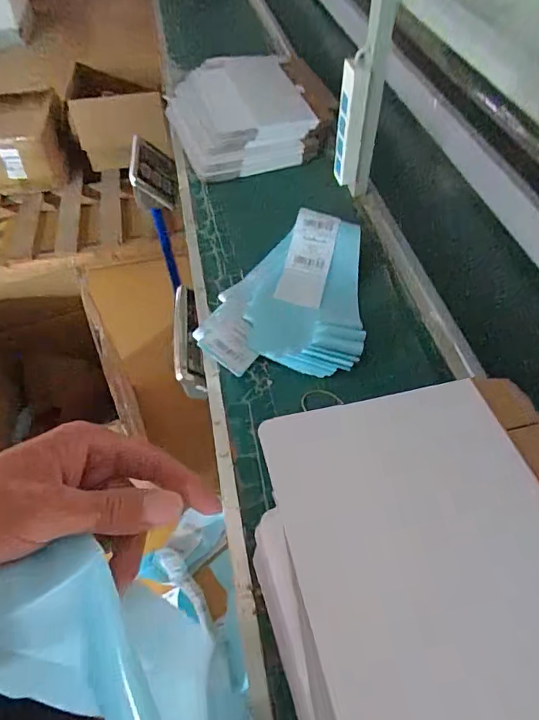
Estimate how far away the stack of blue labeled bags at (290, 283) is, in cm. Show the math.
Endpoints: (193, 333), (366, 333)
True size ≈ 30.5 cm
Size in the image = 366 - 193 = 173 px
Focal length ≈ 460 px
Distance from the camera = focal length · true size / size in the image = 460 · 30.5 / 173 = 81.1 cm
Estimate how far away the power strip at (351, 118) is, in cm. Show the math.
Endpoints: (359, 51), (343, 186)
True size ≈ 27.8 cm
Size in the image = √((359 - 343)² + (186 - 51)²) = 136 px
Distance from the camera = focal length · true size / size in the image = 460 · 27.8 / 136 = 94.0 cm
